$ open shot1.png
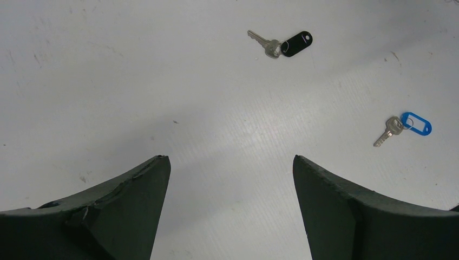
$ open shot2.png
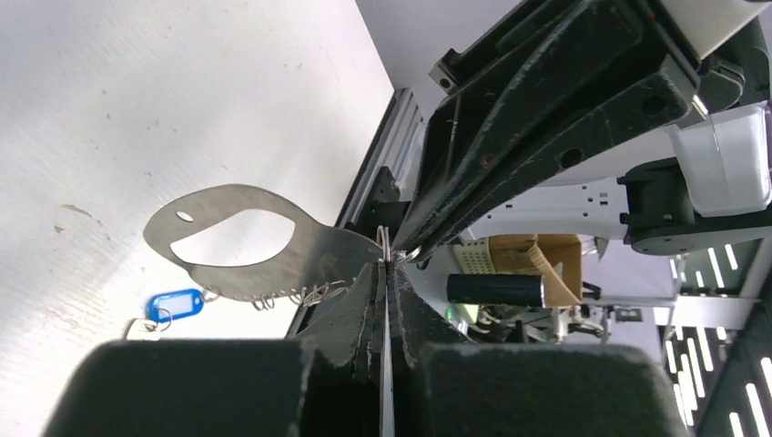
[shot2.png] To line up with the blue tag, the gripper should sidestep left.
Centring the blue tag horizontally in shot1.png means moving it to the left.
